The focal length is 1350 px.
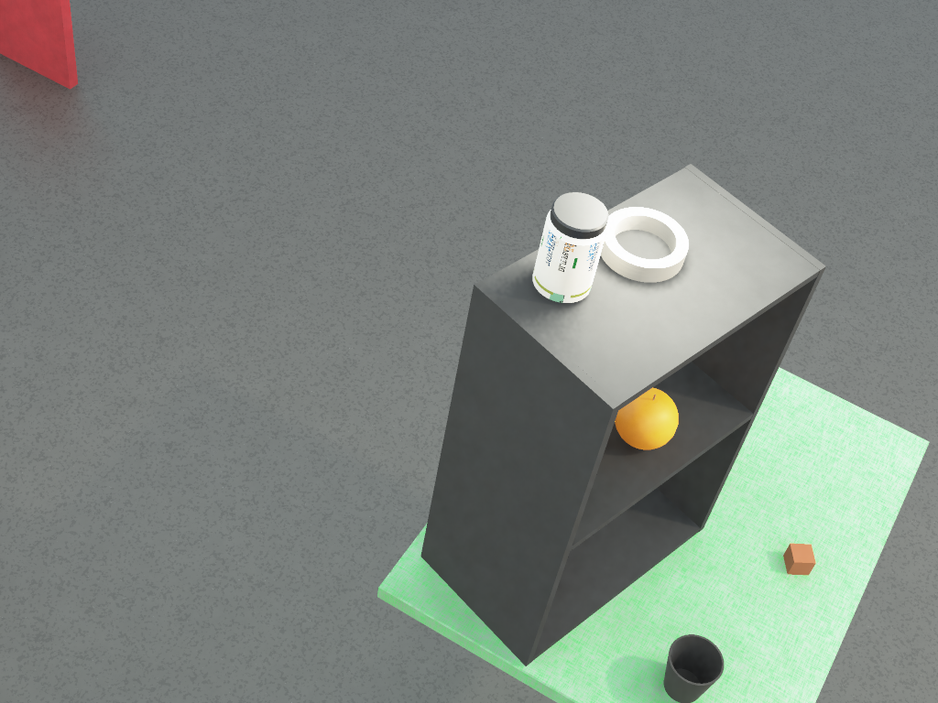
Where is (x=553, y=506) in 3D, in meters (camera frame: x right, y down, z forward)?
(0.104, 0.190, 1.650)

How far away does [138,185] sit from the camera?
3747 mm

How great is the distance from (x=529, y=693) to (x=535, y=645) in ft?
3.503

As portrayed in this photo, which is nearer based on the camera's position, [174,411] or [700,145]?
[174,411]

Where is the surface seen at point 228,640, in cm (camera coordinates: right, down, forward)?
(-51.1, 61.5, 286.6)

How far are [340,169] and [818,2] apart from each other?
2013 millimetres

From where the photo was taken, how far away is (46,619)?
2.842 m

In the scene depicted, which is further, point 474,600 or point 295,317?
point 295,317

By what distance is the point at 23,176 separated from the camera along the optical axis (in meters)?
3.711

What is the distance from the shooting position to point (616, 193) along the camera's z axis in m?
3.995

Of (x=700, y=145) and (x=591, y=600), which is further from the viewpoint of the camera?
(x=700, y=145)

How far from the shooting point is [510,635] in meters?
1.890

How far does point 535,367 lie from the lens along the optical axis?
60.82 inches

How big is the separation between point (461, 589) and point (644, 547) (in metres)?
0.299

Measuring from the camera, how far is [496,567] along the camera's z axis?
1831mm

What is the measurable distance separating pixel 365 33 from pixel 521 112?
59.4 cm

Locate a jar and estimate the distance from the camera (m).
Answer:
[571,247], 1.491 m

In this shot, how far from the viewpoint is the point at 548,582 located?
174.3 centimetres
